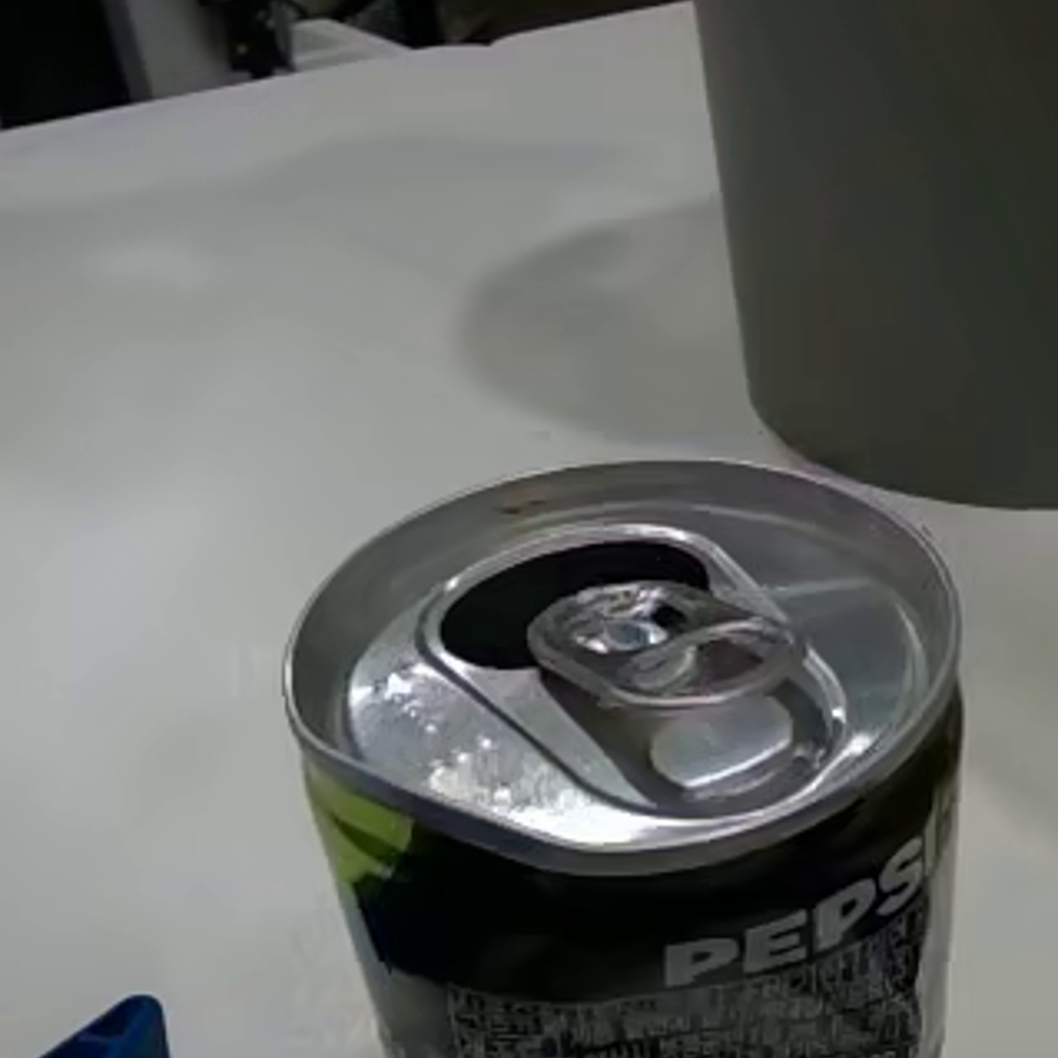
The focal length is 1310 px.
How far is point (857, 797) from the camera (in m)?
0.087
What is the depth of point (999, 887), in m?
0.214
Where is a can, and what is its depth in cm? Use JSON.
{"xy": [641, 877], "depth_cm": 8.4}
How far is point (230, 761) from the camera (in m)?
0.253
